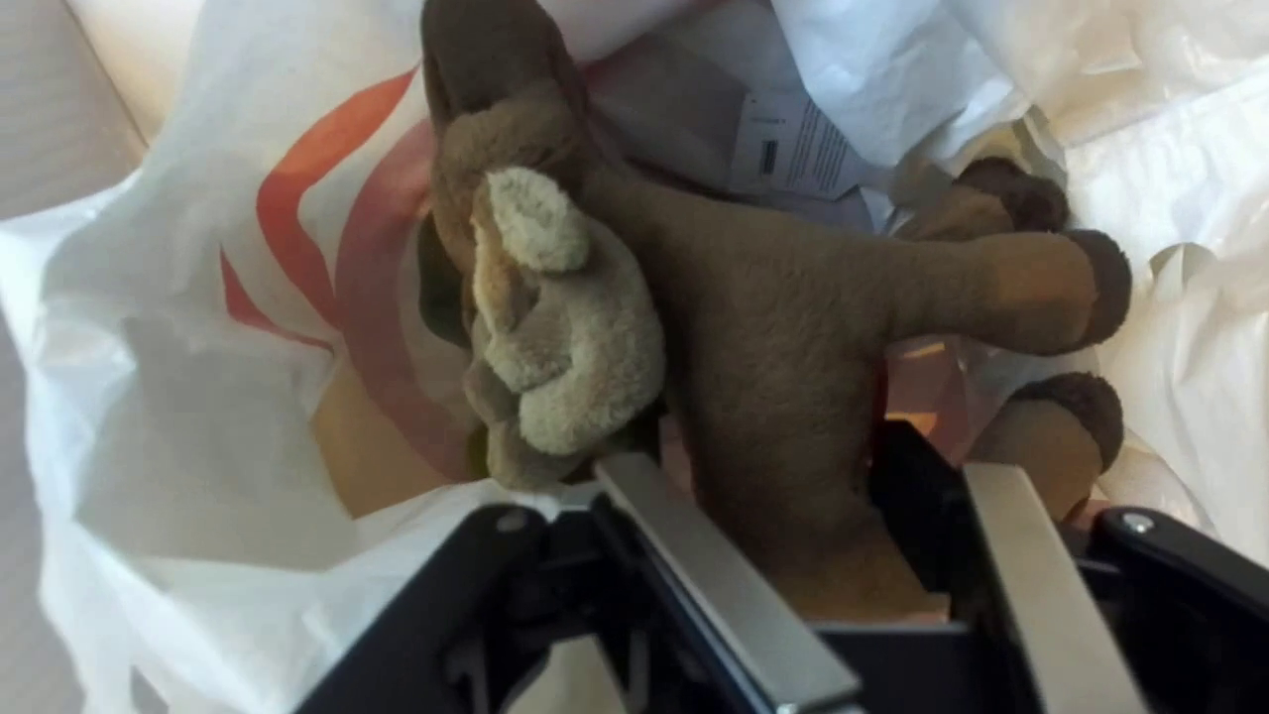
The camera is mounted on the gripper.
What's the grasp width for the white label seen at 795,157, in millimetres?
Somewhere near 36 millimetres.
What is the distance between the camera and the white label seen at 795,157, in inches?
About 9.4 inches from the camera.
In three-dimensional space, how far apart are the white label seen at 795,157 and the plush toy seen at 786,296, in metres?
They're about 0.120 metres apart.
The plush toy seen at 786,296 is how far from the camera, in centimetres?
Maybe 13.5 centimetres.
